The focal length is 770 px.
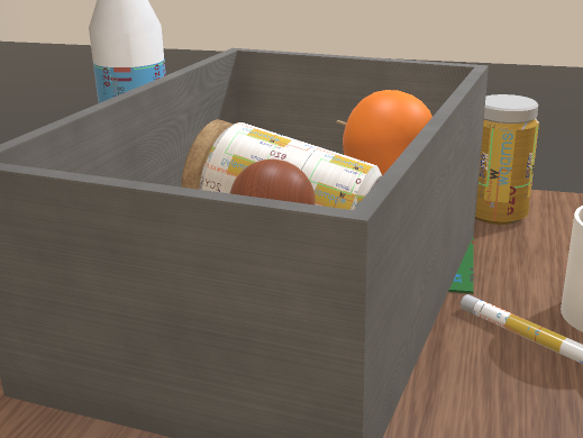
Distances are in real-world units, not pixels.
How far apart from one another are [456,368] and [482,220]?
27.2cm

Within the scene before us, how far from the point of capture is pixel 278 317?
426 mm

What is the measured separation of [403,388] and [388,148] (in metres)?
0.187

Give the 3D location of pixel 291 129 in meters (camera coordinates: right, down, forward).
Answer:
(0.000, -0.091, 0.793)

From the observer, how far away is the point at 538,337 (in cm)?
58.1

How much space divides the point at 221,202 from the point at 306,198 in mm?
92

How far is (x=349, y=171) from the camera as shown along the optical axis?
537mm

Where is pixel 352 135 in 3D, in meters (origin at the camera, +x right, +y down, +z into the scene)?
(0.049, -0.067, 0.617)

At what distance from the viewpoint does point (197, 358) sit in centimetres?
46.0

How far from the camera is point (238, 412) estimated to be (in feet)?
1.522

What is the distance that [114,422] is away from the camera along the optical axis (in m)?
0.509

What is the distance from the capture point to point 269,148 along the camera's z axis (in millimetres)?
551

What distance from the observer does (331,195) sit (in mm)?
528

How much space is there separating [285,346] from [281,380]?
0.078ft

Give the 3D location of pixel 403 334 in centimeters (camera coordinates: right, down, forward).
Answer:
(7.4, 7.6, 50.6)

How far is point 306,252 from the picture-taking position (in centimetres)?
40.3

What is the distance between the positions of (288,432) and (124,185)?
0.173m
